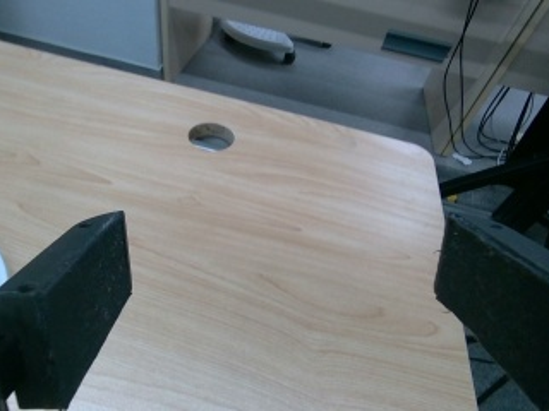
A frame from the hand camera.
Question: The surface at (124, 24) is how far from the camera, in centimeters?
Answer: From the viewpoint of this photo, the surface at (124, 24) is 136.2 centimeters away.

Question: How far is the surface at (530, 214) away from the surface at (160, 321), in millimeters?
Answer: The real-world distance between the surface at (530, 214) and the surface at (160, 321) is approximately 1346 millimeters.

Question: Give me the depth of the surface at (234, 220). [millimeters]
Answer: The surface at (234, 220) has a depth from the camera of 326 millimeters.

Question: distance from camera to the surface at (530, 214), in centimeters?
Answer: The surface at (530, 214) lies at roughly 124.8 centimeters from the camera.

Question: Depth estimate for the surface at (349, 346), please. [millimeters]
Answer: The surface at (349, 346) sits 266 millimeters from the camera.

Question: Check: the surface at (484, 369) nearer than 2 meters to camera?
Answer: Yes

